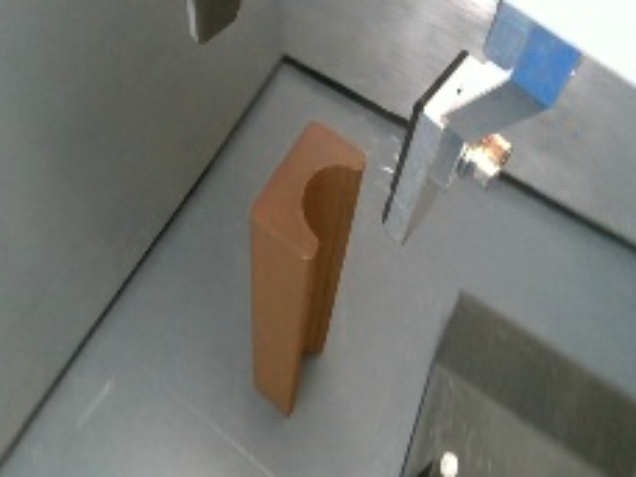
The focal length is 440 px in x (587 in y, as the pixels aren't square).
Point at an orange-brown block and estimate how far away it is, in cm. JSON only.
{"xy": [302, 218], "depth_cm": 16.8}
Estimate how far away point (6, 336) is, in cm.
26.4
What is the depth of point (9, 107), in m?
0.270
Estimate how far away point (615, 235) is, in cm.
34.3
